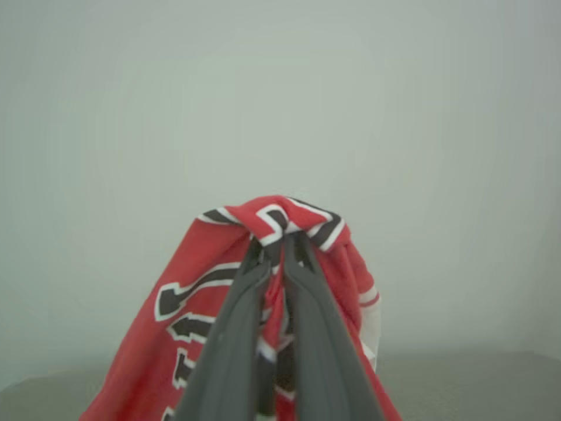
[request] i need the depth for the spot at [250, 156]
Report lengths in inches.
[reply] 20.1 inches
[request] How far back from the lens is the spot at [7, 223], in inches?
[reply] 17.5 inches
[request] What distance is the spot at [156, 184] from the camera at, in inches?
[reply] 19.1 inches
